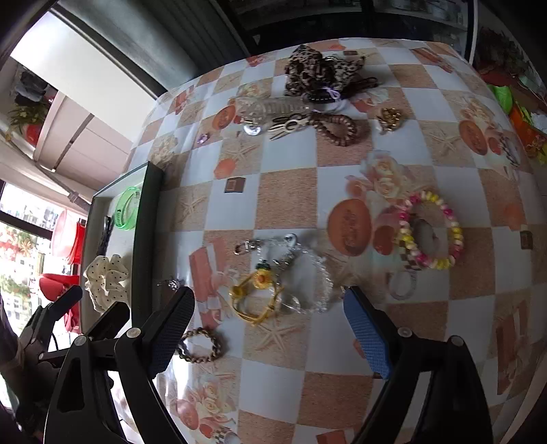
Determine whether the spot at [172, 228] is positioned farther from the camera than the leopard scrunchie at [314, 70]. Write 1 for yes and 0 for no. 1
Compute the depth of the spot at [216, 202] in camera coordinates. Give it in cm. 23.7
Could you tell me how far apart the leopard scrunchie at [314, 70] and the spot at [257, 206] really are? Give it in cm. 18.1
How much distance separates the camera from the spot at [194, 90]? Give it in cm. 35.5
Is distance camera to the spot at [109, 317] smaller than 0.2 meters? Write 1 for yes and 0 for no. 1
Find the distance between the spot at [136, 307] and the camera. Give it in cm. 21.0
